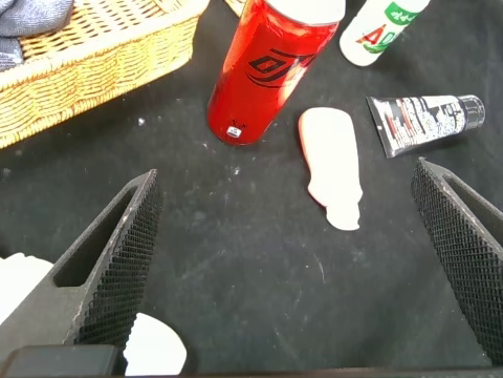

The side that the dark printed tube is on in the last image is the right.
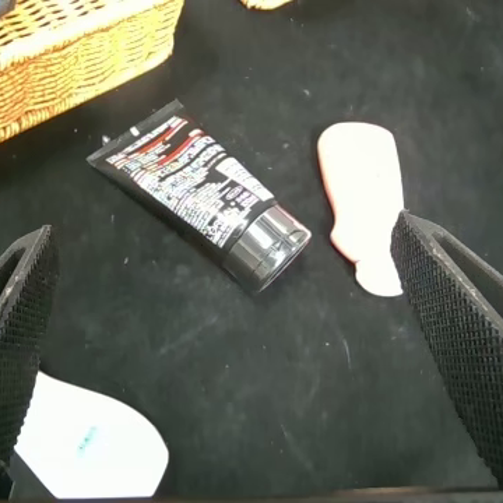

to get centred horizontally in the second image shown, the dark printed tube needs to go right.
